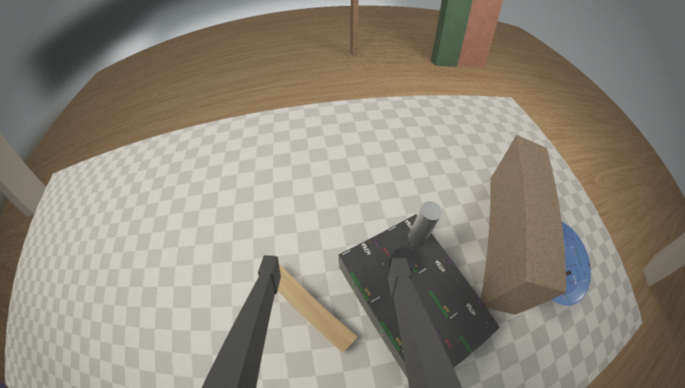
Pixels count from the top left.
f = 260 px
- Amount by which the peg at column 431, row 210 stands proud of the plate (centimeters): 5.6 cm
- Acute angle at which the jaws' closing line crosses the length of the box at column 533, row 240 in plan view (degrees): 68 deg
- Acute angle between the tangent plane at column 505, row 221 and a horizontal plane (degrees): 90 deg
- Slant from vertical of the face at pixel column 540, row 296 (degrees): 0 deg
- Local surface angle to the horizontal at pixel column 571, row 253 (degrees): 0 deg
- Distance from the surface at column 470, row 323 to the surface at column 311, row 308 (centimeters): 15.9 cm
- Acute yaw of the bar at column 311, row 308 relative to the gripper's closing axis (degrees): 42 deg
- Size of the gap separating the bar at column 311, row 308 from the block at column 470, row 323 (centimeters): 2.1 cm
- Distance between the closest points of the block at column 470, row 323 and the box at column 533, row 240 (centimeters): 1.5 cm
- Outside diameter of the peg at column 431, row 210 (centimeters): 1.9 cm
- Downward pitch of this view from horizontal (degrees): 54 deg
